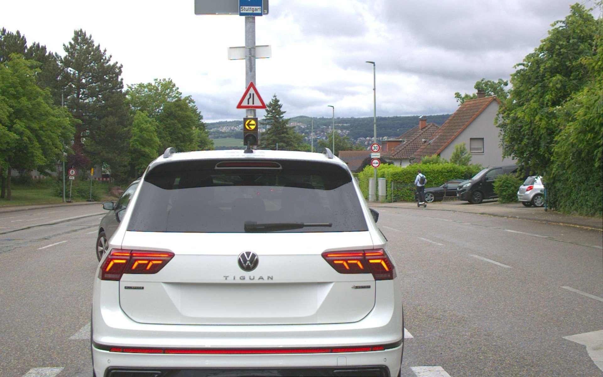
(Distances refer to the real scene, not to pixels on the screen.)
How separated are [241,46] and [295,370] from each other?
23.9 metres

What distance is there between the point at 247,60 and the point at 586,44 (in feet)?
56.7

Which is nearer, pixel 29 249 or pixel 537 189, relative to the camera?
pixel 29 249

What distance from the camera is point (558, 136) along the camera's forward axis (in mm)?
40169

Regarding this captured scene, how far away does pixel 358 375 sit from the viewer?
5505 millimetres

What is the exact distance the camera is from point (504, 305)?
41.3 feet

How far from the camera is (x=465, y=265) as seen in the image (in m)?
18.1

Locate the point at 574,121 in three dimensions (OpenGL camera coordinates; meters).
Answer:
(9.18, 2.09, -35.94)

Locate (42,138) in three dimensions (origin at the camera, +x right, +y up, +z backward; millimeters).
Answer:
(-17789, 3191, -74539)

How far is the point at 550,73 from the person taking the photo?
4139cm

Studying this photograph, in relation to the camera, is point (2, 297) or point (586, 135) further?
point (586, 135)

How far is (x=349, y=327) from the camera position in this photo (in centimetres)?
555

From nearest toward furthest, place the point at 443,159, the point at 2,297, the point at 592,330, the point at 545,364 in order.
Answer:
the point at 545,364 → the point at 592,330 → the point at 2,297 → the point at 443,159

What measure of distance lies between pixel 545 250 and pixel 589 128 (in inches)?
522

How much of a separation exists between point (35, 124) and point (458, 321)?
217 ft

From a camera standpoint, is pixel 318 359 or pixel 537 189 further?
pixel 537 189

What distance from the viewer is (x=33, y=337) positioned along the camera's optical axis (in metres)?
10.2

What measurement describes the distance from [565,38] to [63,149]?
4371cm

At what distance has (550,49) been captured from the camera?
41.9 meters

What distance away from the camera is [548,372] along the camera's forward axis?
8.33 m

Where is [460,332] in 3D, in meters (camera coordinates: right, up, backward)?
(1.56, -1.42, -10.42)

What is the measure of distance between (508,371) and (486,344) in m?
1.21

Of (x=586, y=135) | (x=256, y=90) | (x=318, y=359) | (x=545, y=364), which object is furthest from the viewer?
(x=586, y=135)
